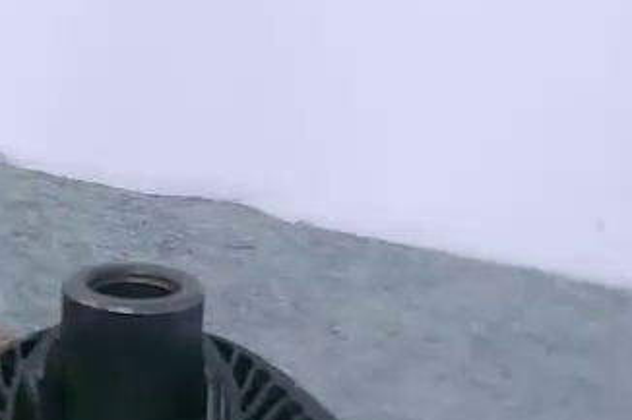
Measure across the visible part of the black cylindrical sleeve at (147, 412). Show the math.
Actual size ≈ 2.1 cm
Endpoints: (43, 412), (206, 412)
Size in pixels = 206 - 43 = 163 px
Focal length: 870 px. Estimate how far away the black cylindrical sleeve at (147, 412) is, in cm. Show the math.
Depth = focal length * actual size / size in pixels = 870 * 2.1 / 163 = 11.2 cm
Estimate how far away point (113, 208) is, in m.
0.414
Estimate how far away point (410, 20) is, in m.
0.427
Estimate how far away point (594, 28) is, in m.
0.435
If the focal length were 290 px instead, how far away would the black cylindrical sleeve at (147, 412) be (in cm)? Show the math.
Depth = focal length * actual size / size in pixels = 290 * 2.1 / 163 = 3.7 cm
